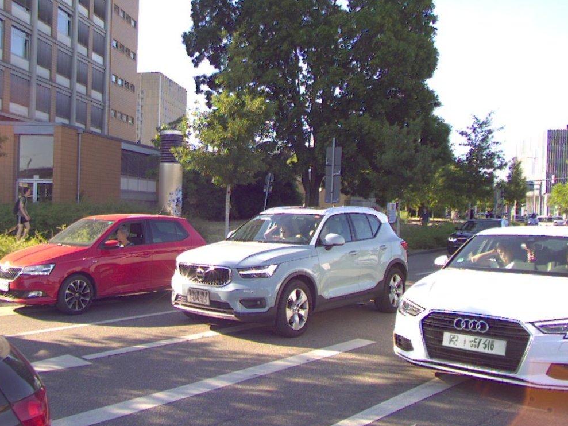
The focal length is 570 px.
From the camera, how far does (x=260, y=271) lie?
7.07 meters

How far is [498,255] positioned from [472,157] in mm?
28738

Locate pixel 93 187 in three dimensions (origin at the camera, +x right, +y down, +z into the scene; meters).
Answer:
(-9.95, -1.28, 28.82)

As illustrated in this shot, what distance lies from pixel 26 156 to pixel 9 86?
1648 centimetres

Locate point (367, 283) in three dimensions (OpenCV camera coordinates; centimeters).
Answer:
(117, 99, 867)

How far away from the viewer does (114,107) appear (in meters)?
58.8

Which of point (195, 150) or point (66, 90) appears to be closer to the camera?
point (195, 150)

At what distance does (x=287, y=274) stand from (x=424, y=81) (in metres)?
29.6

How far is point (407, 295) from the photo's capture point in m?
5.90

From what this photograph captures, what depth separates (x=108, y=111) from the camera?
57.1 m

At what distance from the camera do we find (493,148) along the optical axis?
115 feet

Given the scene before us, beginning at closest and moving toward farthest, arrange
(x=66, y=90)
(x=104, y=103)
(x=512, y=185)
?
(x=66, y=90)
(x=512, y=185)
(x=104, y=103)

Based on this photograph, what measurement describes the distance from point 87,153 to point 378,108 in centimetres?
1623

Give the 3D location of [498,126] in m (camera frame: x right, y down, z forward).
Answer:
(11.66, -4.63, 34.71)

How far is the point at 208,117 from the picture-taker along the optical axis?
1530 cm

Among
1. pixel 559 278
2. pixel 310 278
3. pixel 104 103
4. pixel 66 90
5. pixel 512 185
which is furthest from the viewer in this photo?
pixel 104 103

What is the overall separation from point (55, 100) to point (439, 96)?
30.8 m

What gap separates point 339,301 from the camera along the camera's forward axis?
8.09m

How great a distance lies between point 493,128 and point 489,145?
0.98 metres

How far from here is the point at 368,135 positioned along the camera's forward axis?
3466cm

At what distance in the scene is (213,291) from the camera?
7.07 meters

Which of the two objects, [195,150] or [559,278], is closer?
[559,278]

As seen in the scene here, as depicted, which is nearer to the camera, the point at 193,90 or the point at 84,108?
the point at 193,90
